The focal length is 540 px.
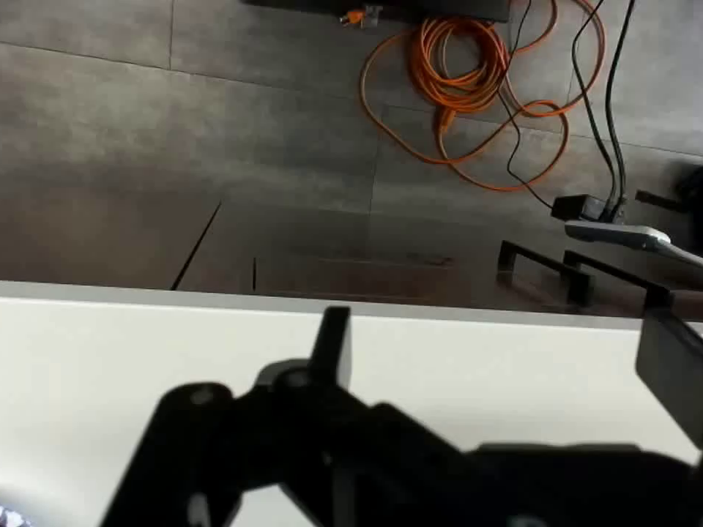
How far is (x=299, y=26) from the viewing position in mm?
1215

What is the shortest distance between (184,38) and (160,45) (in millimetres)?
52

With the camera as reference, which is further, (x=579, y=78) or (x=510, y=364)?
(x=579, y=78)

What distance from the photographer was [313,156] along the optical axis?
127.9 centimetres

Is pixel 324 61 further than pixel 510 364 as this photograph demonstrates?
Yes

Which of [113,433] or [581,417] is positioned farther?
[581,417]

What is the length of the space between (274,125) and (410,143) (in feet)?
1.06

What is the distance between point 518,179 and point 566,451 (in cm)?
135.4

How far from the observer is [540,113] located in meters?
1.33

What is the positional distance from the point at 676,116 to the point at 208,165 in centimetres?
121.9

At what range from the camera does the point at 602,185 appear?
140.5 centimetres

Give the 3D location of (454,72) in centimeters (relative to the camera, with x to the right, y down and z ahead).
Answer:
(24.8, -46.0, 127.5)

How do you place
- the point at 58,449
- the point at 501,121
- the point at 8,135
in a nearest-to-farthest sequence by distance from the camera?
the point at 58,449 < the point at 8,135 < the point at 501,121

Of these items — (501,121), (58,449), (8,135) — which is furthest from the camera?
(501,121)

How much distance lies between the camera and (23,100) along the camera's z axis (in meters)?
1.18

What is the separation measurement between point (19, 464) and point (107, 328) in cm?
11.9

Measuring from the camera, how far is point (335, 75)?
1.25 m

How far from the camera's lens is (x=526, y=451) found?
9.3 cm

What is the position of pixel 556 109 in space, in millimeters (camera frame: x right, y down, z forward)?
(522, -392, 1331)

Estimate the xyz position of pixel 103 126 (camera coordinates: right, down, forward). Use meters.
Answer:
(-0.530, -0.294, 1.203)

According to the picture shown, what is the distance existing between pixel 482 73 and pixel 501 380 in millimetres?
997

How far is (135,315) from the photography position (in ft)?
1.29

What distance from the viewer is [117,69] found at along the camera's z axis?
3.890ft
